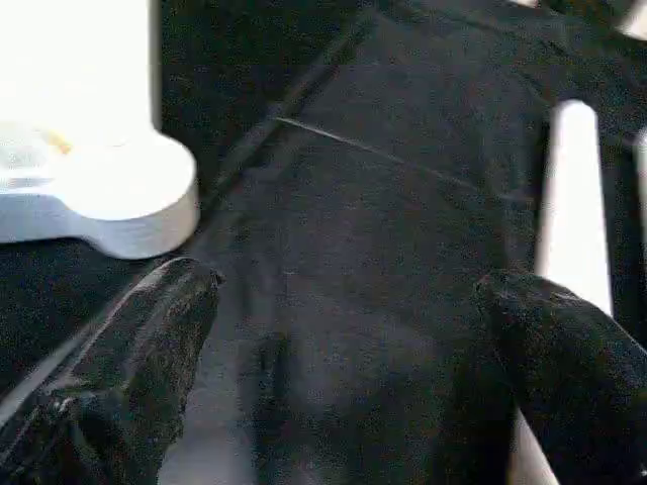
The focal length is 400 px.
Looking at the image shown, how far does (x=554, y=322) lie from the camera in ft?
0.235

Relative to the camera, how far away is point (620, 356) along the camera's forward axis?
0.063m

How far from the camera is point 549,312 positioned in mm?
73

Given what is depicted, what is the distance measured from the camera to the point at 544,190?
0.219 m

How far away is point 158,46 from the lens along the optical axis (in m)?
0.259

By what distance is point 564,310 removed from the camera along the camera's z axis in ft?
0.236

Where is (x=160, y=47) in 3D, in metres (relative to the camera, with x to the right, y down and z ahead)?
(-0.105, -0.129, 0.259)

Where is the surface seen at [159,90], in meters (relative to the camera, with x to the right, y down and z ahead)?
(-0.094, -0.090, 0.231)

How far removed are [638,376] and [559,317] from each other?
0.014 metres

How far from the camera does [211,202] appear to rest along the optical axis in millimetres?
187

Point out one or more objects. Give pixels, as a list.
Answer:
- socket [120, 192]

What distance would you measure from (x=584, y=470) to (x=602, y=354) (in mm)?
20

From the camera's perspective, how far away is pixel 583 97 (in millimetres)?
292
